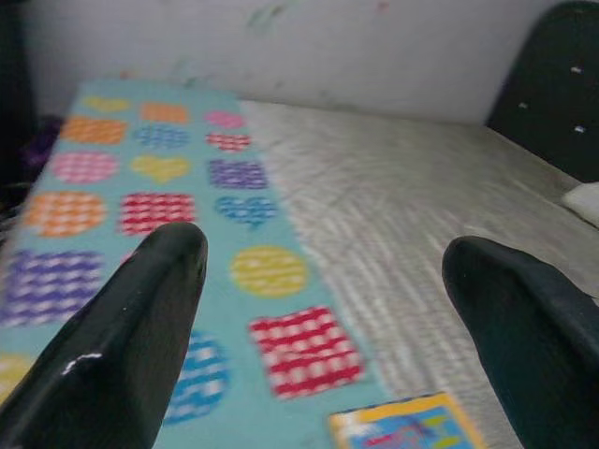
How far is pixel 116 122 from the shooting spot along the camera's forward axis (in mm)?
950

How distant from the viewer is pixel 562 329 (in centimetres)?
6.2

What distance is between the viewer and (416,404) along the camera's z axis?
0.480 metres

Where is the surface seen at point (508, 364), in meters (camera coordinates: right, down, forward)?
(0.041, 0.028, 0.076)

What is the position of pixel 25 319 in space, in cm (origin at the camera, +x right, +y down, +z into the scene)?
(-34.1, 11.7, 46.7)

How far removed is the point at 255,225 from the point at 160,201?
18.8 cm

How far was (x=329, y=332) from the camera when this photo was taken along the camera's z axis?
548 millimetres

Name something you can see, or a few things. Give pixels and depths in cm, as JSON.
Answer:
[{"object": "book", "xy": [407, 426], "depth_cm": 45.1}]

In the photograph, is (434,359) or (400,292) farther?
(400,292)

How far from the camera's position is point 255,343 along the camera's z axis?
0.507 m

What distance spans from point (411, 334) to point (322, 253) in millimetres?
210

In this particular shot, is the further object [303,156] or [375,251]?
[303,156]

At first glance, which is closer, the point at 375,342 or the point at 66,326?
the point at 66,326

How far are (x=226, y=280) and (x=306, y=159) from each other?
526 mm

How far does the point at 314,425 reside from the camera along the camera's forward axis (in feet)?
1.411

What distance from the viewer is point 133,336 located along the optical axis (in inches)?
2.42

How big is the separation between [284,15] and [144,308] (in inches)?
54.40

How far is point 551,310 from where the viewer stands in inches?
2.57
